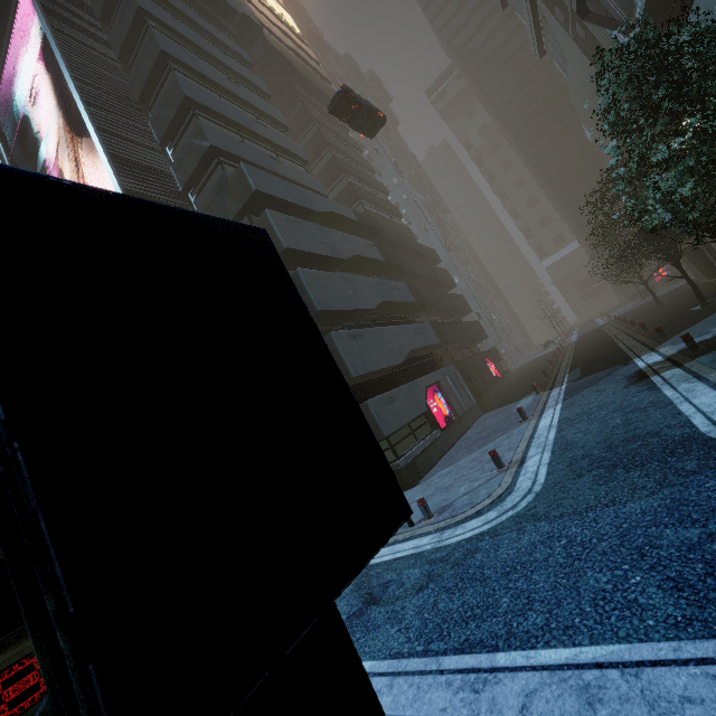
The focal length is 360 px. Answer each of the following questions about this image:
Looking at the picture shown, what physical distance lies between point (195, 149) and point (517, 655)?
2057 cm

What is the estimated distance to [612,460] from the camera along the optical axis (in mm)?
6844

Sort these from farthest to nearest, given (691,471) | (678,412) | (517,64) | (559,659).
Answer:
(517,64)
(678,412)
(691,471)
(559,659)

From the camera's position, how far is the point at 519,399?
19.5m

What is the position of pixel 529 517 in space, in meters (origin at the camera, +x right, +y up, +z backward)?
(3.05, -2.84, -6.37)

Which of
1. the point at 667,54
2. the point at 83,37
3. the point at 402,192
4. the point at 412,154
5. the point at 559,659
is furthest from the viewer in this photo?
the point at 412,154

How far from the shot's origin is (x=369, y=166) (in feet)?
125

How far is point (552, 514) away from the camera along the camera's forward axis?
6074 mm

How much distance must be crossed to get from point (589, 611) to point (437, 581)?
262 centimetres

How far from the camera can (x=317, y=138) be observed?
31.9 m

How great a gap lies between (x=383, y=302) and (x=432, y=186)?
66.7 metres

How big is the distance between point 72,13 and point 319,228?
16933mm

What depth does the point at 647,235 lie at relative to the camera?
18031 millimetres

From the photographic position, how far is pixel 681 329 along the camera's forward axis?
1516 cm

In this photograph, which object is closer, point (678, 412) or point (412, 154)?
point (678, 412)

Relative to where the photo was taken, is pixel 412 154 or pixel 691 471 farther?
pixel 412 154

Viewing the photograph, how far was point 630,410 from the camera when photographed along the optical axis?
9.03 meters

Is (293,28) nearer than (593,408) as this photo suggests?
No

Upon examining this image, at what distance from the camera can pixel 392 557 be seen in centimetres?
782

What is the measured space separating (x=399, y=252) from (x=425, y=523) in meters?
25.2

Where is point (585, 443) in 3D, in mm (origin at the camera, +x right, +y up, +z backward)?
(5341, -2008, -8398)

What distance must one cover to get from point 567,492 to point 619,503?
1210 mm

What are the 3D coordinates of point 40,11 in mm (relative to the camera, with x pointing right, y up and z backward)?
(-14715, 16064, -16609)
